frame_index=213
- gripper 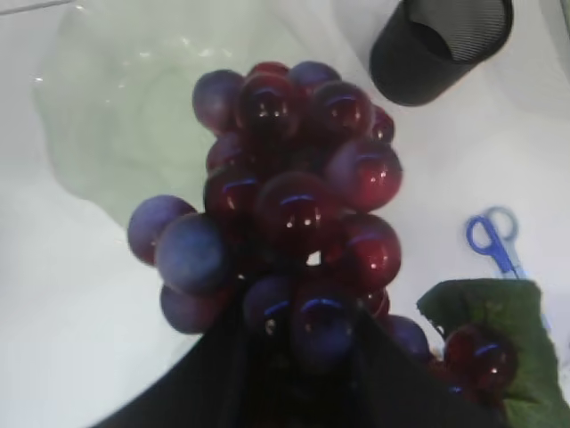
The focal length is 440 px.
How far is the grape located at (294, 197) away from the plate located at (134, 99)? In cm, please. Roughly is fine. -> 34
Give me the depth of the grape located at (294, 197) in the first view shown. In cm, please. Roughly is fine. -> 9
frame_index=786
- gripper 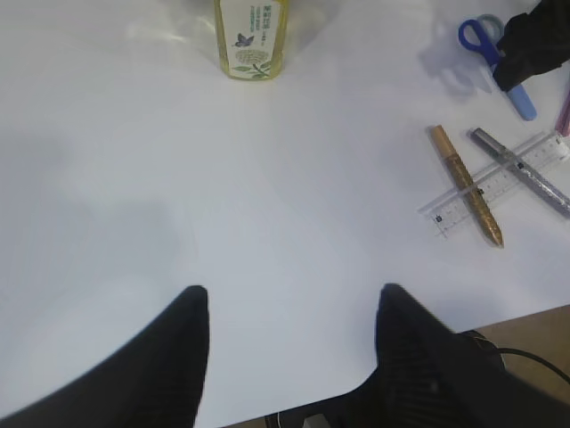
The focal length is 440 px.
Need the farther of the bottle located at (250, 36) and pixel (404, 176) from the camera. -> pixel (404, 176)
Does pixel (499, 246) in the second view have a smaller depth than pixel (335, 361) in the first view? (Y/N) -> N.
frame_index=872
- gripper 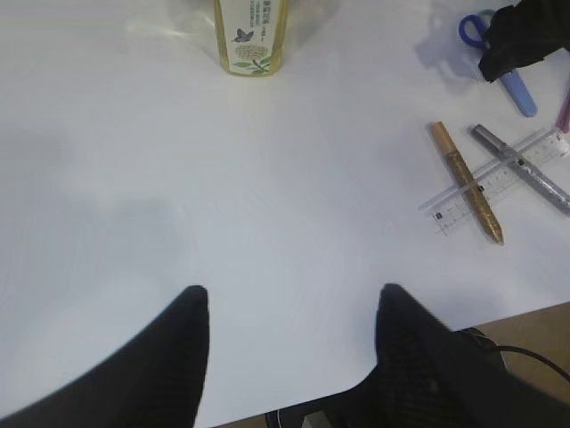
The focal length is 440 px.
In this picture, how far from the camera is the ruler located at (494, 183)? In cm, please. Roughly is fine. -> 43
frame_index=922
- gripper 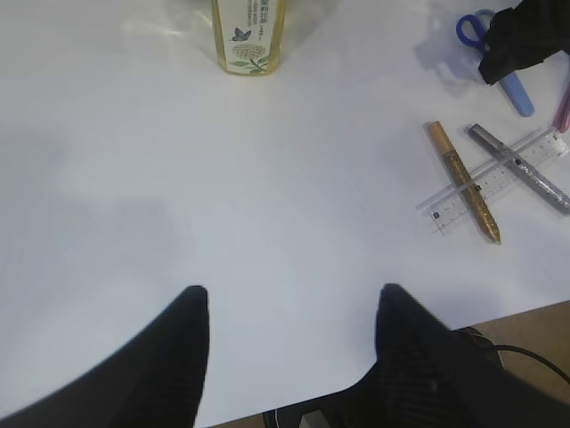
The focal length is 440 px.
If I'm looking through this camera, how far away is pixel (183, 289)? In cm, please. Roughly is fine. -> 38
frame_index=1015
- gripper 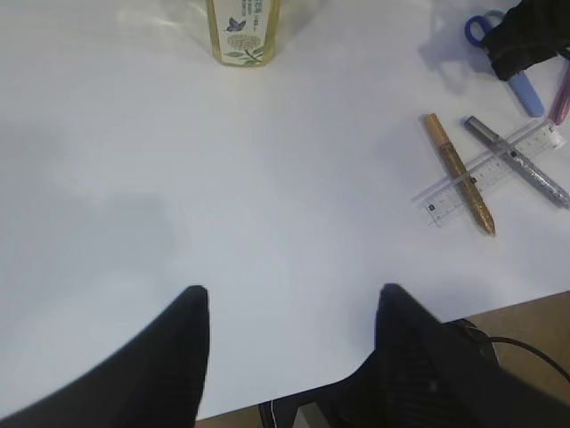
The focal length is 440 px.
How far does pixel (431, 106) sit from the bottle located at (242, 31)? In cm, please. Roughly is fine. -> 20
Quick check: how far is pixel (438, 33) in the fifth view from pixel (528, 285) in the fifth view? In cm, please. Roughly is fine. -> 26
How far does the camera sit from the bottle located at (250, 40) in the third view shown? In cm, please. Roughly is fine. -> 36
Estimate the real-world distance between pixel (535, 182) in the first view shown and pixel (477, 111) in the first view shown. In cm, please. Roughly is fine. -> 9
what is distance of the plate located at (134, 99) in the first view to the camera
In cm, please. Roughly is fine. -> 39
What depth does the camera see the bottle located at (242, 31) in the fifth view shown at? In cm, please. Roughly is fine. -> 36
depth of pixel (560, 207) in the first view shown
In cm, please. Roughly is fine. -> 42
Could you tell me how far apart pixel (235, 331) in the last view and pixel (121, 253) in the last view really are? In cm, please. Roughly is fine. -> 12
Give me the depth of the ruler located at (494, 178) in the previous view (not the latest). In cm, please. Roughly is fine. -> 43
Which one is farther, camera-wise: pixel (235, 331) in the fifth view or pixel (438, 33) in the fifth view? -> pixel (438, 33) in the fifth view
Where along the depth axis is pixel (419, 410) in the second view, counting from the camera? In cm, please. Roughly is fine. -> 9
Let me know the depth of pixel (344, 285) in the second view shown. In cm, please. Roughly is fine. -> 40
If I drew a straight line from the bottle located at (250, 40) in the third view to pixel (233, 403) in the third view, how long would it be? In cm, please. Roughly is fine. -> 30
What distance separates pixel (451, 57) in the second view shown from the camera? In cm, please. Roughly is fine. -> 46
